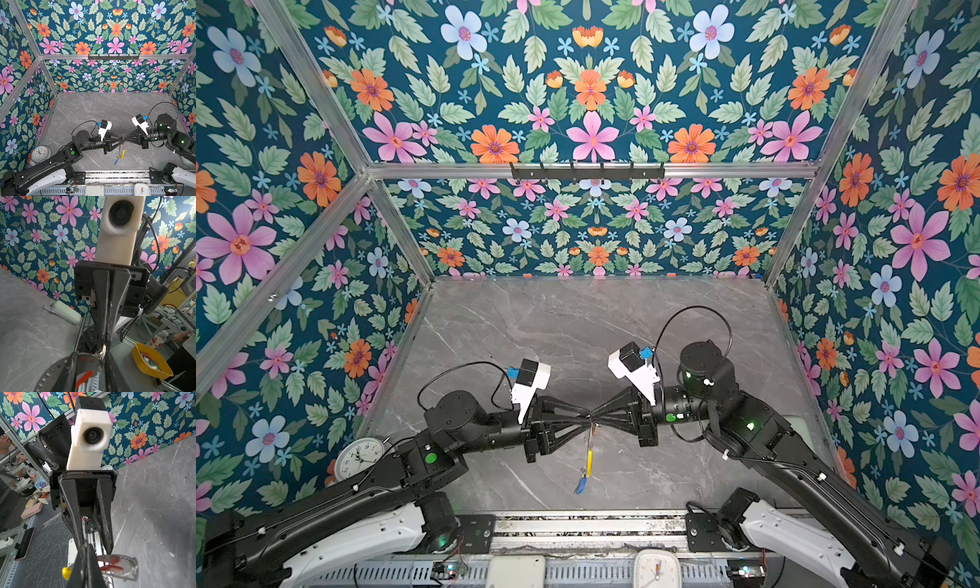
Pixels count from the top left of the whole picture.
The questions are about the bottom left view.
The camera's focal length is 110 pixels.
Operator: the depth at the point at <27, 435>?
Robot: 580 mm
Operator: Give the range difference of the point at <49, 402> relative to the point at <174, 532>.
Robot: 129 mm
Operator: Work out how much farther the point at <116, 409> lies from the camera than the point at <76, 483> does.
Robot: 455 mm
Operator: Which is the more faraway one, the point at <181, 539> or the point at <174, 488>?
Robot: the point at <174, 488>
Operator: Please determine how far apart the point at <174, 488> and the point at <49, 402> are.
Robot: 688 mm
